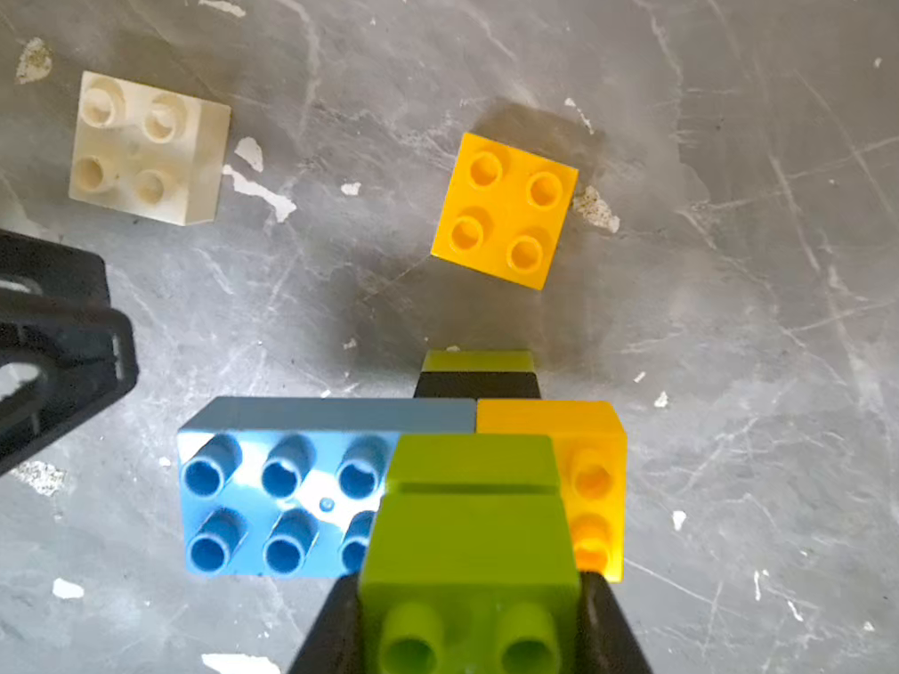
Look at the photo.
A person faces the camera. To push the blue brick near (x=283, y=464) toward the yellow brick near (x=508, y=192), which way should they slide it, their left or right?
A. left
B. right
A
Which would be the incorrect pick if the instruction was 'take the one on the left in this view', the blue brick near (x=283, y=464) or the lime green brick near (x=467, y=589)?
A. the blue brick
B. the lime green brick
B
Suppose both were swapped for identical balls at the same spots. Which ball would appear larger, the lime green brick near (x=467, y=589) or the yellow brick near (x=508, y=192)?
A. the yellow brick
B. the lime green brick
B
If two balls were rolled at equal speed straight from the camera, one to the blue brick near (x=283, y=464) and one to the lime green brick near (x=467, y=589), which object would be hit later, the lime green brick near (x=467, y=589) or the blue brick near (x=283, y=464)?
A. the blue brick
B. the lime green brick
A
